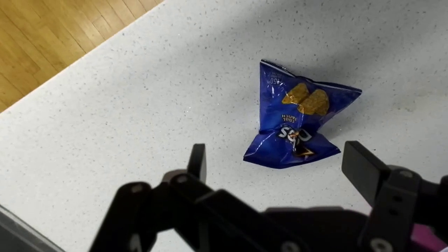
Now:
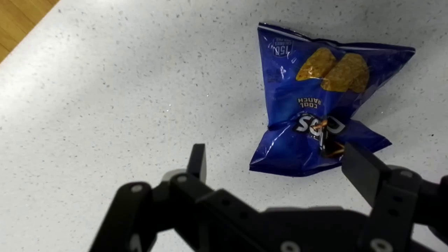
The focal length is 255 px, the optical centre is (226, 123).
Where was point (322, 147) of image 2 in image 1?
[294, 149]
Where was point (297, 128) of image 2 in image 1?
[279, 135]
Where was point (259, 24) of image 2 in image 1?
[261, 60]
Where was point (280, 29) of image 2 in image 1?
[275, 65]
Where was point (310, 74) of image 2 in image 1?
[291, 100]
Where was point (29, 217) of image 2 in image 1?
[64, 181]
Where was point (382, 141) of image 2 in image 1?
[335, 150]
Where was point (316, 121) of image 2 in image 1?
[292, 131]
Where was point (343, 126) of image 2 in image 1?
[310, 136]
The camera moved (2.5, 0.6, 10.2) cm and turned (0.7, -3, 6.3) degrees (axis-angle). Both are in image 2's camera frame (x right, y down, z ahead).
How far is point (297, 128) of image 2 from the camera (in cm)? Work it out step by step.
In image 1: (279, 135)
Lens distortion: small
Corrected for the turn = (279, 135) rotated by (-0.7, 3, -6.3) degrees = (294, 132)
Disparity in y = 132 - 128 = 4 px, too small to triangulate
Estimated depth ≈ 24.0 cm
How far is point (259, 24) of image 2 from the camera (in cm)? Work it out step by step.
In image 1: (261, 60)
Lens distortion: small
Corrected for the turn = (261, 60) rotated by (-0.7, 3, -6.3) degrees = (268, 59)
Disparity in y = 59 - 24 = 35 px
Pixels from centre = 59 - 123 = -64 px
Depth = (focal length * move down - pixels from centre * move ahead) / disparity = (255 * 0.6 - (-64) * 10.2) / 35 = (153 - (-652.8)) / 35 = 805.8 / 35 = 23.0 cm
